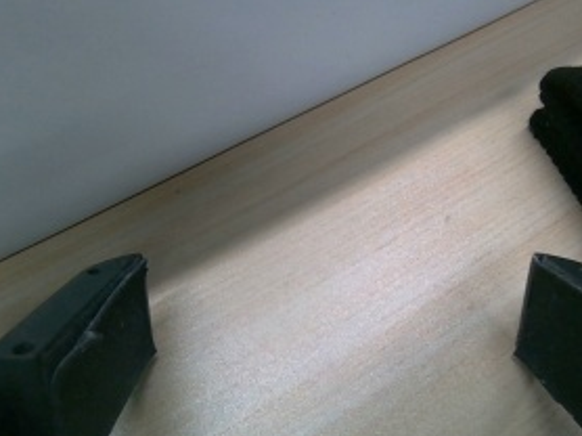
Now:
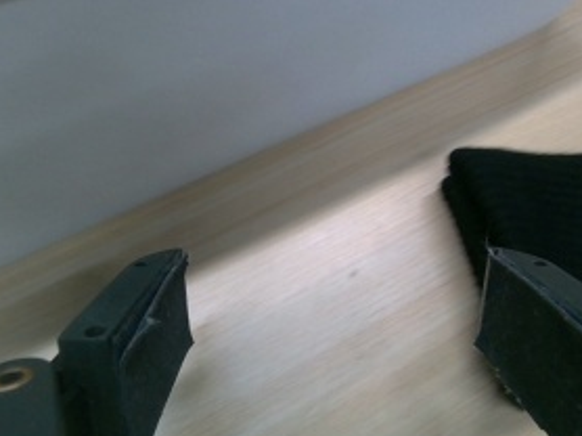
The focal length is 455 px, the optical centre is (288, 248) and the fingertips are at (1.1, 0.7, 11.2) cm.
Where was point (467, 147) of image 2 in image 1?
[564, 67]
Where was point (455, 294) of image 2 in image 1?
[569, 232]
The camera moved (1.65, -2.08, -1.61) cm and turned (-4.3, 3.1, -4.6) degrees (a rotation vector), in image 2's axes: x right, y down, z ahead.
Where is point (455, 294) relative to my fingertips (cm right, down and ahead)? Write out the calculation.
Match in image 1: (569, 232)
Lens distortion: small
Without the rotation = (569, 232) rotated by (4.3, -3.1, 4.6) degrees = (539, 220)
Disparity in x = 539 - 455 = 84 px
Pixels from centre = 539 - 288 = 251 px
Depth = (focal length * move right - pixels from centre * move ahead) / disparity = (455 * 1.65 - 251 * (-1.61)) / 84 = (750.75 - (-404.11)) / 84 = 1154.86 / 84 = 13.7 cm
Right of the camera = (x - centre x) * depth / focal length = (455 - 288) * 13.7 / 455 = 5.0 cm
Down from the camera = (y - centre y) * depth / focal length = (294 - 248) * 13.7 / 455 = 1.4 cm
Offset = (right, down, depth) - fingertips = (5.0, 1.4, 13.7) - (1.1, 0.7, 11.2) = (3.9, 0.7, 2.5) cm
Is that point where the fingertips would close? no
